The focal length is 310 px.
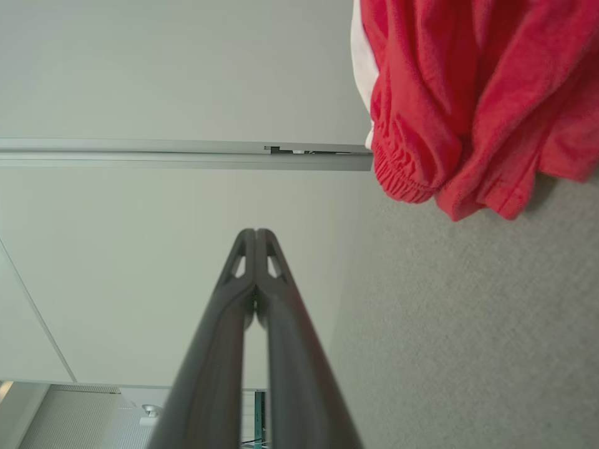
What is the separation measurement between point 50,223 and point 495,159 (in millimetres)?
956

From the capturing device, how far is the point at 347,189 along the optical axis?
78.0 centimetres

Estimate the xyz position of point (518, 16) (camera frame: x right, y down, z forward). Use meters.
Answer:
(0.078, -0.074, 0.115)

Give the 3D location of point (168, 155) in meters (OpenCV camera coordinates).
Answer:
(-0.306, -0.161, 0.686)

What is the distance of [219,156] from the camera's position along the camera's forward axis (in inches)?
27.76

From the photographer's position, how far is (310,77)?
2.053 ft

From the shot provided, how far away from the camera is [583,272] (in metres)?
0.143

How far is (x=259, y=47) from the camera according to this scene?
583 millimetres

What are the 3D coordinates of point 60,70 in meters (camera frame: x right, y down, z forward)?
(-0.488, -0.317, 0.563)

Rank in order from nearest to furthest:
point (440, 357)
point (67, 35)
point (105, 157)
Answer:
point (440, 357) < point (67, 35) < point (105, 157)

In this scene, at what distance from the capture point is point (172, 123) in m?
0.649

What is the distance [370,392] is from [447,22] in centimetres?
38.9

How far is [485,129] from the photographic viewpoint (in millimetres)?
143

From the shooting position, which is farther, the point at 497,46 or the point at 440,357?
the point at 440,357

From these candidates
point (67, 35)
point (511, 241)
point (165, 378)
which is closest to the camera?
point (511, 241)

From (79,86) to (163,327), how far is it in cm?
77.0

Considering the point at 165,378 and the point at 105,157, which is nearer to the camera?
the point at 105,157

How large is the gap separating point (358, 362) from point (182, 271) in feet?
2.016

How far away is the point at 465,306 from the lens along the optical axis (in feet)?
0.713

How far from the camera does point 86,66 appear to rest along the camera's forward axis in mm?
565

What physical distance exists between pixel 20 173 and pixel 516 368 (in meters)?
0.955

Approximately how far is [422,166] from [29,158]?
855 millimetres

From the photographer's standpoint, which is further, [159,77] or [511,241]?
[159,77]
